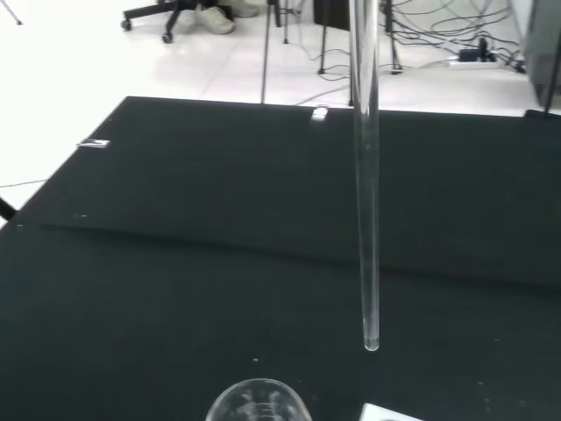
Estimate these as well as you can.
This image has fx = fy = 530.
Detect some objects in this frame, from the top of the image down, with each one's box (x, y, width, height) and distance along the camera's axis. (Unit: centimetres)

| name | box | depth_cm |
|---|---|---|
| black power adapter | [458, 37, 38, 25] | 252.7 |
| white power strip | [449, 57, 53, 13] | 249.0 |

